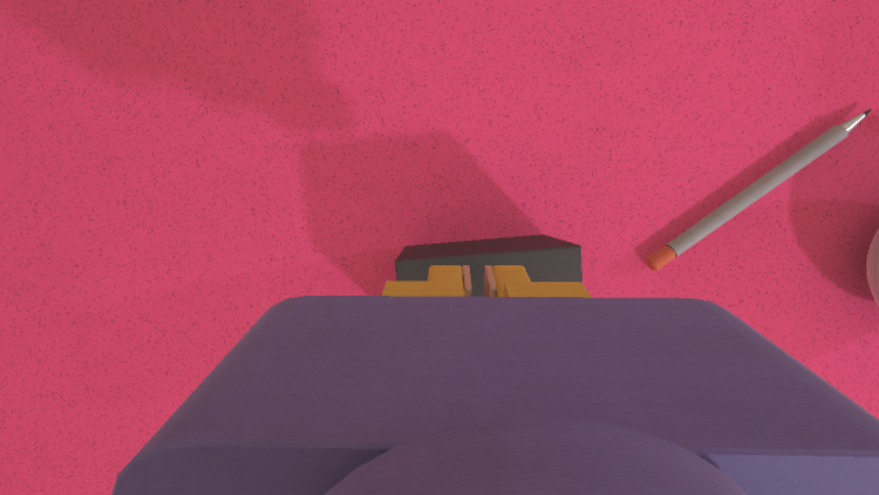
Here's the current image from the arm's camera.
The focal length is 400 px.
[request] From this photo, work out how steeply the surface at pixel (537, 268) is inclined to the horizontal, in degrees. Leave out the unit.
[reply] 0
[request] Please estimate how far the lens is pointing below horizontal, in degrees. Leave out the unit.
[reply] 84
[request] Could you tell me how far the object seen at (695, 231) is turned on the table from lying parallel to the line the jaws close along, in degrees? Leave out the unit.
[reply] 37
